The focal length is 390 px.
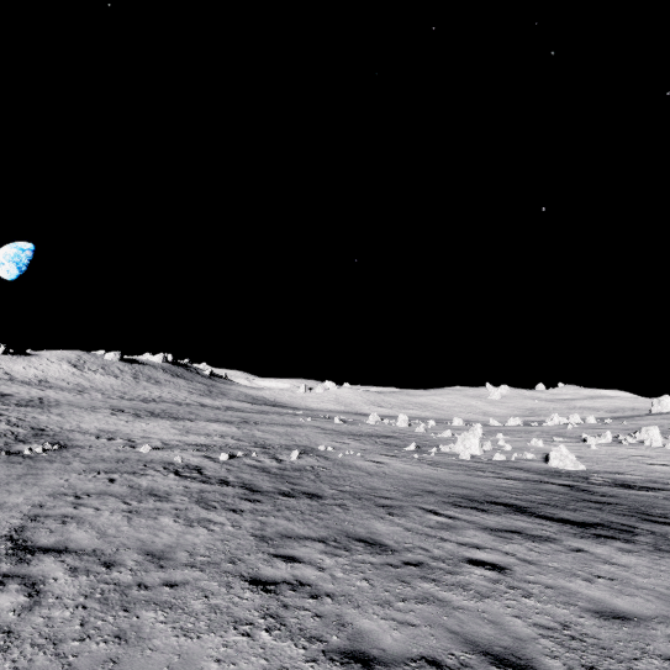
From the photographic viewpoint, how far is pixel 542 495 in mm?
14680

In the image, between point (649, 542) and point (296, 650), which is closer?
point (296, 650)

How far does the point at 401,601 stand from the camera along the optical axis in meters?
6.09

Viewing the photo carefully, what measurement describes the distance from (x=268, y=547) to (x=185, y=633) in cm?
302

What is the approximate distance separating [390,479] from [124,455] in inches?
440

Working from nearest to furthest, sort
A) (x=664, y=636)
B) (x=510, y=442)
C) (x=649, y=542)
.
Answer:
(x=664, y=636) → (x=649, y=542) → (x=510, y=442)

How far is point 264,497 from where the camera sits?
11.6 m

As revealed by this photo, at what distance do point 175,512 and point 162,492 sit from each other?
209cm

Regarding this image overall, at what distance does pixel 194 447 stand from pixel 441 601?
55.7 feet

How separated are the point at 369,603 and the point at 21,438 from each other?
2201 cm

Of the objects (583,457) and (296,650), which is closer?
(296,650)

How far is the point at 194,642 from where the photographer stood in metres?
4.81

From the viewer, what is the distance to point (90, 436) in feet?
73.9

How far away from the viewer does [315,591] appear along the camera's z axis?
20.4 ft

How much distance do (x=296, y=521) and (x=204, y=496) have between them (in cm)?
321

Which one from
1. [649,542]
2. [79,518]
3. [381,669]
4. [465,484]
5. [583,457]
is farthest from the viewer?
[583,457]

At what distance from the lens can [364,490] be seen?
44.1 feet

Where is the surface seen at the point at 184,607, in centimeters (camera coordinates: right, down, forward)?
(-201, 364, 554)

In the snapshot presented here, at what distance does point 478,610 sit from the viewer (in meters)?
5.95

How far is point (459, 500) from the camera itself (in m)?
13.0

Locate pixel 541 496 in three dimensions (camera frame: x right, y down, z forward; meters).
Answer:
(7.45, 5.83, 14.45)

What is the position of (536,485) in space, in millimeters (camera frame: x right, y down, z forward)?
(8368, 6246, 16603)

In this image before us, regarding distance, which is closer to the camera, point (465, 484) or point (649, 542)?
point (649, 542)
